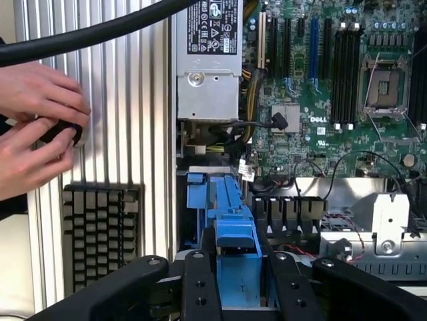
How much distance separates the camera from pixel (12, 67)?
34.0 centimetres
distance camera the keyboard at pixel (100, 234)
42.4 centimetres
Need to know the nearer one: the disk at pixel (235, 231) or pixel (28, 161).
The disk at pixel (235, 231)
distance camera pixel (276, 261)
10.5 centimetres
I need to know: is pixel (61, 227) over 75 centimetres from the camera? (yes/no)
No
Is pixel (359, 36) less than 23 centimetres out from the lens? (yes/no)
No
